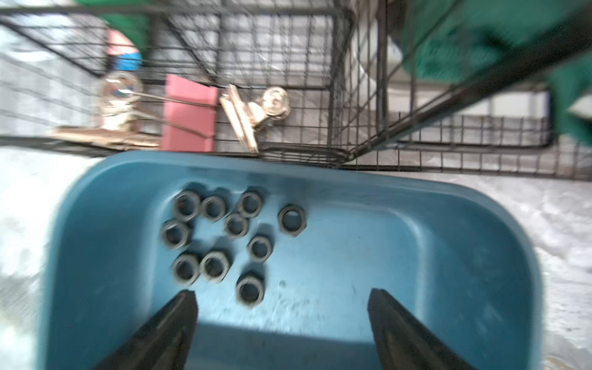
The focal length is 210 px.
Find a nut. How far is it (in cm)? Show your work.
Position in the image: (214, 265)
Endpoints: (206, 278), (223, 252)
Size in pixels = √((223 - 206)² + (278 - 252)²) = 31 px
Physical size ≈ 2.2 cm
Depth = focal length × physical size / size in pixels = 210 × 2.2 / 31 = 14.9 cm
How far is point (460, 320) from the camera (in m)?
0.137
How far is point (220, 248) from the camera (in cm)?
16.8
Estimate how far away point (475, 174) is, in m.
0.158
